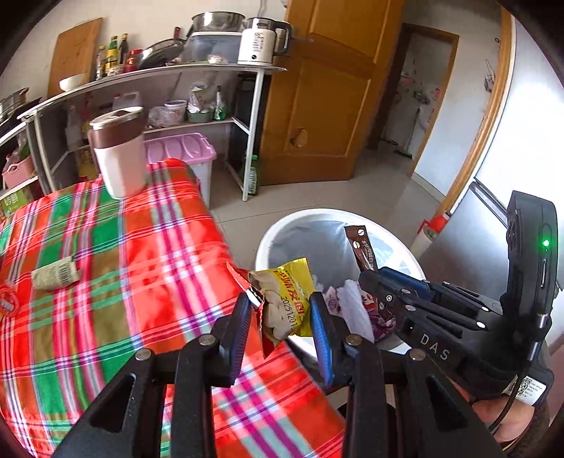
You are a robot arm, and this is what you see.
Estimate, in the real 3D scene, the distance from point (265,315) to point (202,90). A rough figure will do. Point (265,315) and point (202,90) sit about 43 inches from each other.
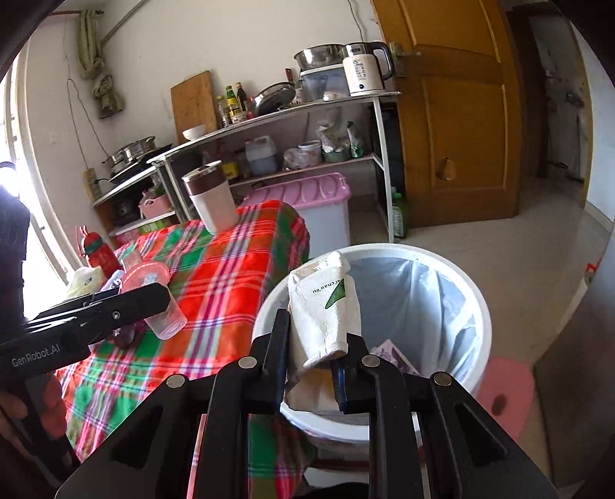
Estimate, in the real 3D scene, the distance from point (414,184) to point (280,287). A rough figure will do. Point (414,184) and point (280,287) sit about 41 inches from each other.
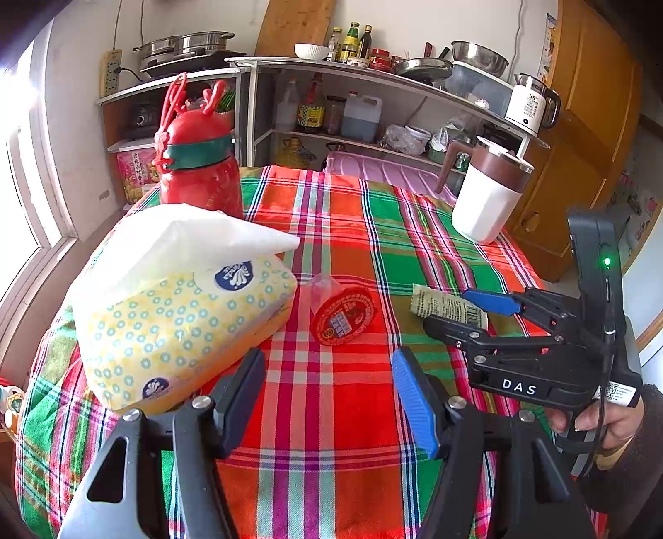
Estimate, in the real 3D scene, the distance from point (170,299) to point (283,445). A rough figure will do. Point (170,299) and point (283,445) sit about 4 inches from each other.
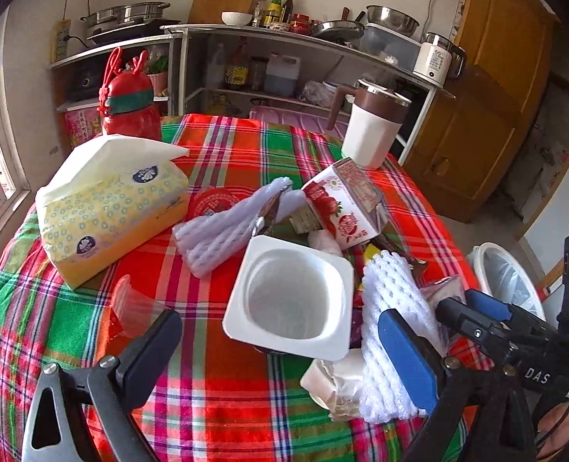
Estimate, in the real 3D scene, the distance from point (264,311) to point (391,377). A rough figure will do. Point (264,311) and point (391,377) sit about 3 inches from each other.
